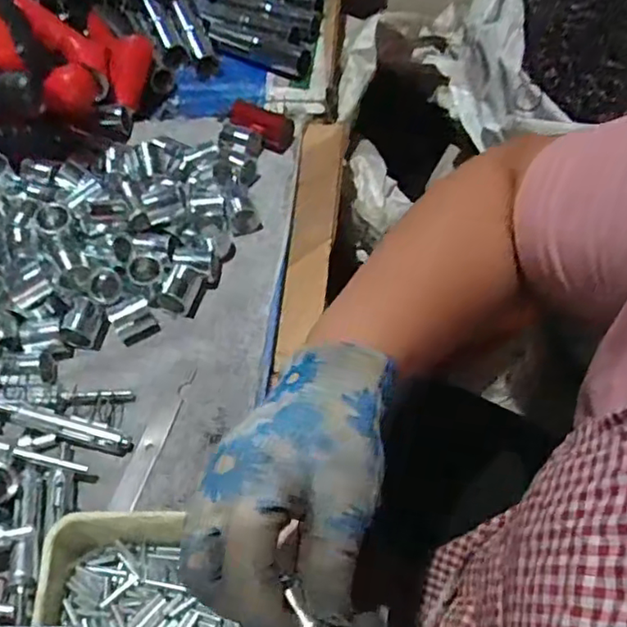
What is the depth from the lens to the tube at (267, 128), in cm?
60.9
